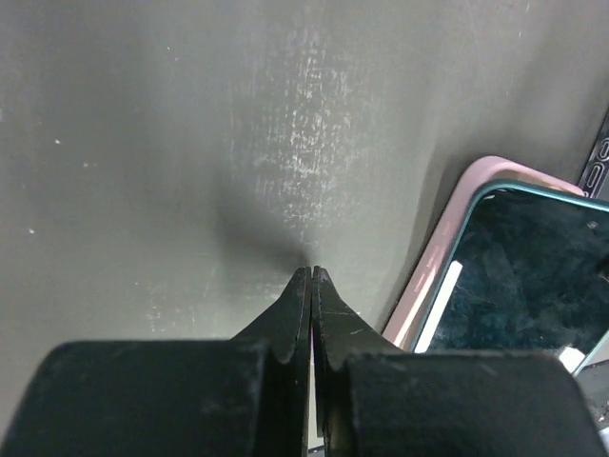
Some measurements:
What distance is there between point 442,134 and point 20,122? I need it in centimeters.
13.9
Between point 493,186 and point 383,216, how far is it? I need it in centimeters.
4.4
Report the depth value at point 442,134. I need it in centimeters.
14.8
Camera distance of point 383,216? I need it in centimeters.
15.6
